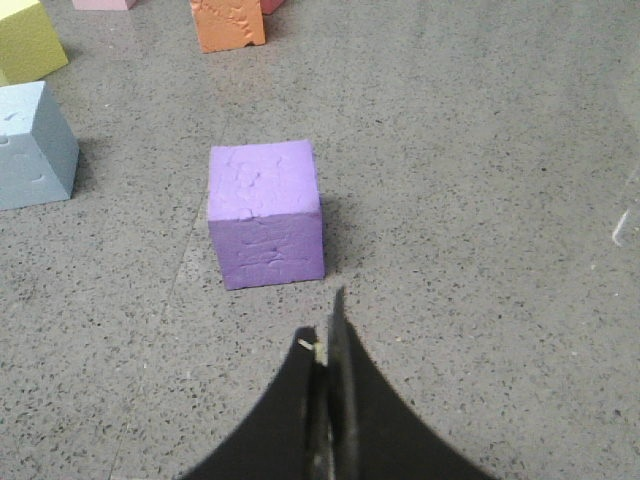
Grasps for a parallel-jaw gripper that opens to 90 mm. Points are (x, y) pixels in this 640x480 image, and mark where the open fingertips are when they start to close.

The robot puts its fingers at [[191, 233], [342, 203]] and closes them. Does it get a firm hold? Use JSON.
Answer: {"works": true}

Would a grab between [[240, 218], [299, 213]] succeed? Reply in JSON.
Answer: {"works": false, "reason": "too_narrow"}

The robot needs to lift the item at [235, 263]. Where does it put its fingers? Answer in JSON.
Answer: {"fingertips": [[200, 222], [337, 208]]}

